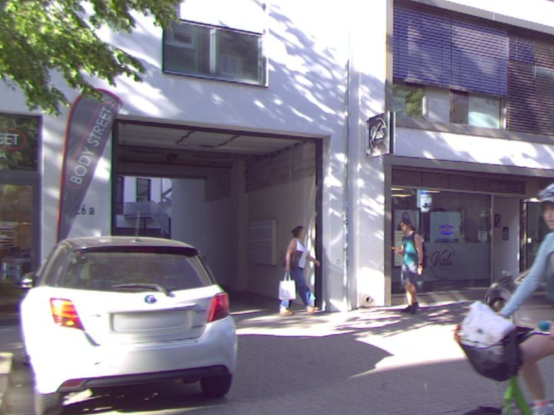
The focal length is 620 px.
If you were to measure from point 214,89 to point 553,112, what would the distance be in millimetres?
8791

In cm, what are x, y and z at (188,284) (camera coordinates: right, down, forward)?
(-78, 69, 598)

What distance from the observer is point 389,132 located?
1217 cm

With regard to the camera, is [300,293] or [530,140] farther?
[530,140]

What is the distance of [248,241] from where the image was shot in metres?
18.6

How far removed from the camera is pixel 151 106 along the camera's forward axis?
11.9 metres

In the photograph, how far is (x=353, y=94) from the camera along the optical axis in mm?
13212

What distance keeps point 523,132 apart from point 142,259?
11569 millimetres

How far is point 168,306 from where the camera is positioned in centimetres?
568

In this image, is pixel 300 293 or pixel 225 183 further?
pixel 225 183

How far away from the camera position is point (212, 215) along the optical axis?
22945 mm

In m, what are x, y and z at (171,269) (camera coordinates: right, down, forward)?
(-0.94, 0.55, 6.00)

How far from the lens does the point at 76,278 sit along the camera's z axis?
18.5 feet

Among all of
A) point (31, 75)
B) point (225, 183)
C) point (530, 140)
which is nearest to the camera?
point (31, 75)

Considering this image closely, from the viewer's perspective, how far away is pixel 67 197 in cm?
1125

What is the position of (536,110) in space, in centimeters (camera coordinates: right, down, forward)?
(665, -245, 1519)

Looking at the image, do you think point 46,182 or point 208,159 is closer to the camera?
point 46,182

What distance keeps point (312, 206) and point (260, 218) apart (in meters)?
3.18

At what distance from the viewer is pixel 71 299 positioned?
560 centimetres

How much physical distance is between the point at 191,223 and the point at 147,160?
4.44 meters

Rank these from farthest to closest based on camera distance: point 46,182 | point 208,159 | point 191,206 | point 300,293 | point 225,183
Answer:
point 191,206, point 225,183, point 208,159, point 300,293, point 46,182

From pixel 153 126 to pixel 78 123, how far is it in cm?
254

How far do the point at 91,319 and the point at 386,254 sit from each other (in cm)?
855
